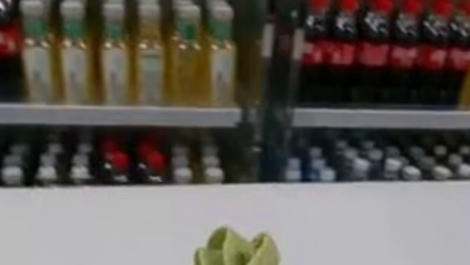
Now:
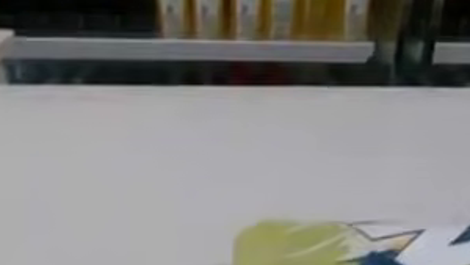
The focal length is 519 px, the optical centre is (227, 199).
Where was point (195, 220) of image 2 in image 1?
out of view
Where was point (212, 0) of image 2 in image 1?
[79, 67]
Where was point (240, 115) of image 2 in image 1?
[57, 227]
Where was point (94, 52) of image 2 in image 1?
out of view
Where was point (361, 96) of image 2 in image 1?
[186, 197]
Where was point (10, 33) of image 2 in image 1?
out of view
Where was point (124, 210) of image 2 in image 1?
out of view
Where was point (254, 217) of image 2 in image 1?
out of view
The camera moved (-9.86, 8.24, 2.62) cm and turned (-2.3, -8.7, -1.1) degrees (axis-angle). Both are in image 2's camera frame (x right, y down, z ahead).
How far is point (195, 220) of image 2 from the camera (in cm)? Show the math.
Match in image 1: out of view, so can't triangulate
Depth ≈ 33.1 cm
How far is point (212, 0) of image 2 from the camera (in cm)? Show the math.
Match in image 1: (79, 67)
Lens distortion: small
Without the rotation = (79, 67) rotated by (2.3, 8.7, 1.1) degrees = (163, 47)
Disparity in x = 163 - 212 = -49 px
Pixels from centre = 163 - 227 = -64 px
Depth = (focal length · move right - pixels from centre · move ahead) / disparity = (519 · (-9.86) - (-64) · 2.62) / (-49) = (-5117.34 - (-167.68)) / (-49) = -4949.66 / (-49) = 101.0 cm
